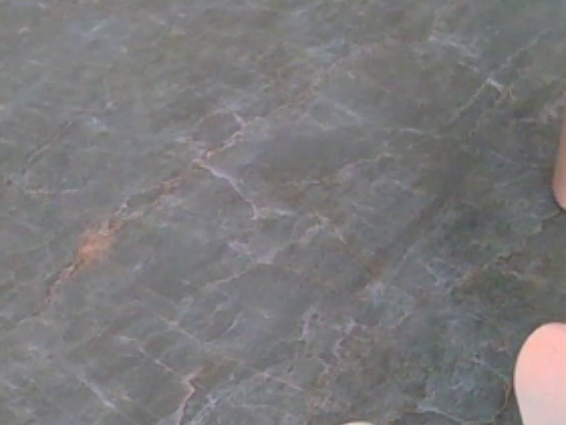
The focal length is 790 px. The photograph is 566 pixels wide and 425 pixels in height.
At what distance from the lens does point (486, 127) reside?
13.71 inches

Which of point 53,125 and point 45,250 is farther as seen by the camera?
point 53,125

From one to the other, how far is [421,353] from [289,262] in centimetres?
5.8

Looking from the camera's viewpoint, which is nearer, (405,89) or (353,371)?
(353,371)

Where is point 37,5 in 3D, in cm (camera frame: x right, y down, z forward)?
(-13.4, -11.3, 43.2)

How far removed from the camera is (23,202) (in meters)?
0.303

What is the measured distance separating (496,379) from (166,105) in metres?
0.189

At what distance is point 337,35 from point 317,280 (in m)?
0.173

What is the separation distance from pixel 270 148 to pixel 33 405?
0.497 feet

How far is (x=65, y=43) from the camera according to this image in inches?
15.73

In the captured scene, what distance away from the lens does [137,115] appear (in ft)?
1.151

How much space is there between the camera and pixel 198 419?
0.751 feet

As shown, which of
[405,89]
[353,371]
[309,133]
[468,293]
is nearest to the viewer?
[353,371]

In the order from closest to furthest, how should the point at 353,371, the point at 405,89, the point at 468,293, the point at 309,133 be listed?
1. the point at 353,371
2. the point at 468,293
3. the point at 309,133
4. the point at 405,89

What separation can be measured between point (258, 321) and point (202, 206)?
0.207ft

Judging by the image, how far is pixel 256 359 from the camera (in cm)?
24.8

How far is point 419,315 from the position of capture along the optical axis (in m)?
0.266

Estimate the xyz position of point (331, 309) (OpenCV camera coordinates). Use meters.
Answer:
(0.016, 0.032, 0.266)

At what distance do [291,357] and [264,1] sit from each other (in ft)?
0.798

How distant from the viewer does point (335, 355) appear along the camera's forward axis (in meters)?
0.251

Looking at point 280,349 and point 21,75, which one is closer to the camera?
point 280,349

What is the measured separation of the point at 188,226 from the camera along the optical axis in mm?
295

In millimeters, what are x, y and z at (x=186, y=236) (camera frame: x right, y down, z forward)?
(-36, 9, 291)
